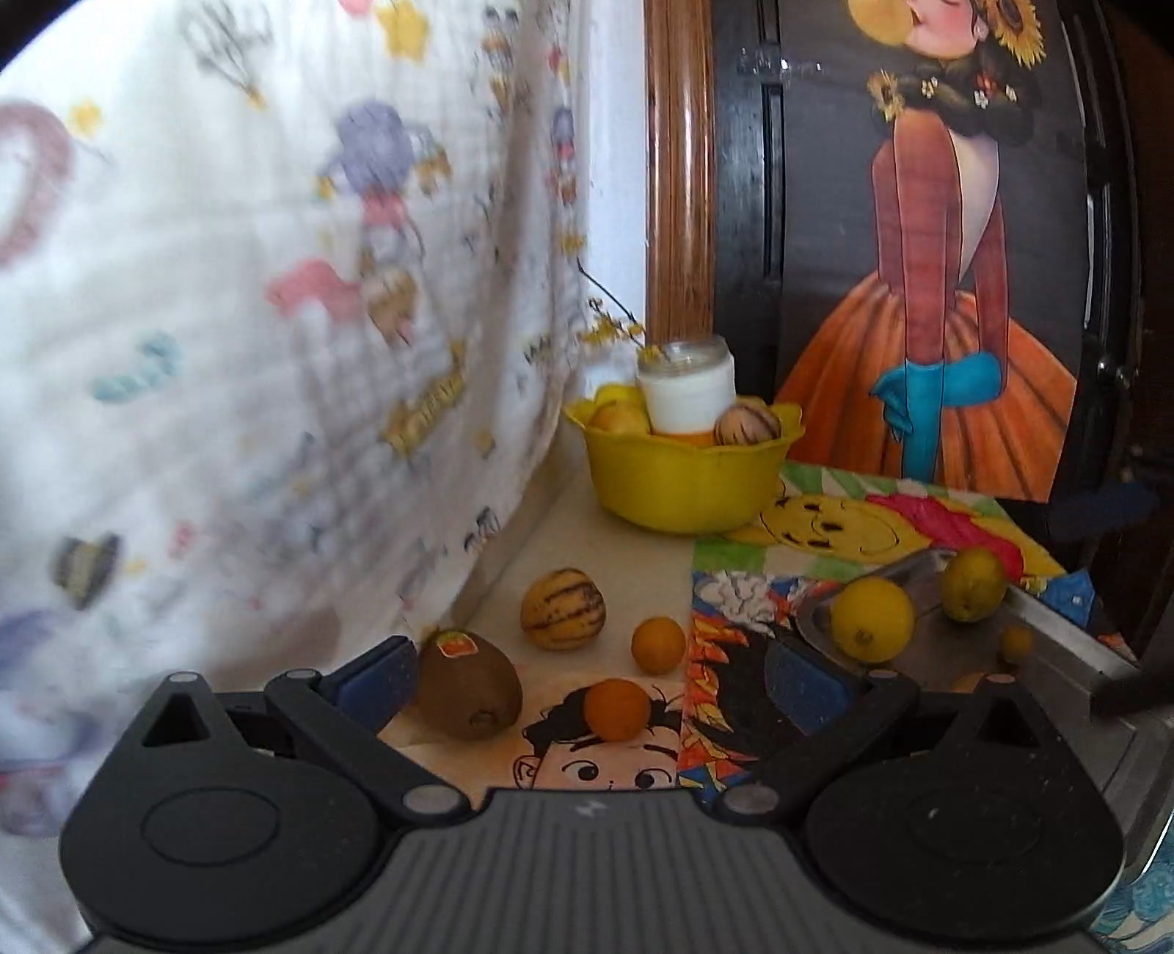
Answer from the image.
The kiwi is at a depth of 9.6 inches.
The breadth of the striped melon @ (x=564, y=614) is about 2.0 inches.
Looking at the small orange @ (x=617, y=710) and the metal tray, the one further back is the metal tray.
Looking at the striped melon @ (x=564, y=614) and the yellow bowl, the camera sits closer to the striped melon.
